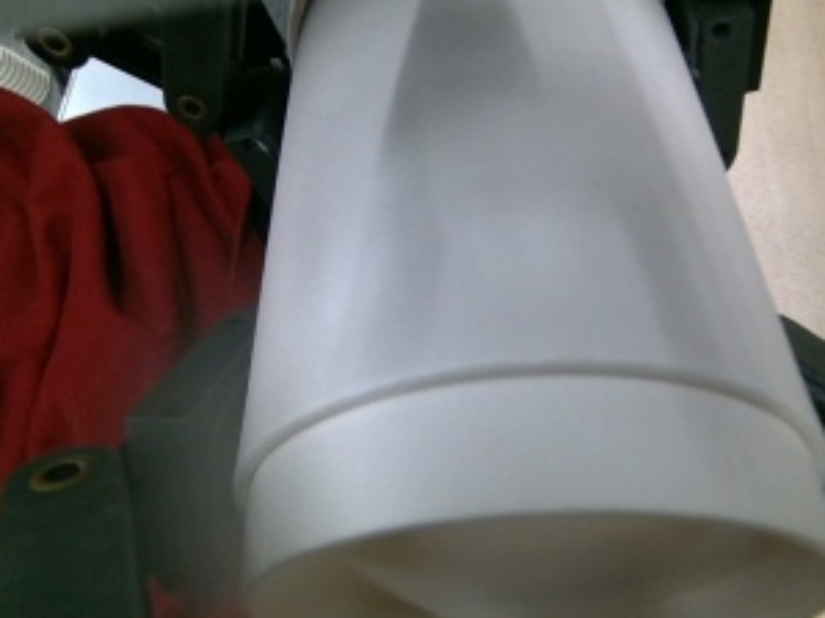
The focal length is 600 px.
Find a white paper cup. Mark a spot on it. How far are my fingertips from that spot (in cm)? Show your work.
Where the fingertips would meet: pixel (493, 335), depth ≈ 11.2 cm
White paper cup: pixel (511, 288), depth ≈ 5.3 cm
Ahead = object depth - fingertip depth = 5.3 - 11.2 = -5.9 cm
Right of the fingertips ≈ -0.3 cm
Down from the fingertips ≈ -0.8 cm
Total distance = sqrt(ahead^2 + right^2 + down^2) = sqrt((-5.9)^2 + (-0.3)^2 + (-0.8)^2) = 6.0 cm
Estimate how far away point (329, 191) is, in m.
0.065
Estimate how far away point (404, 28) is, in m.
0.071
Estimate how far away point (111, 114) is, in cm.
32.5
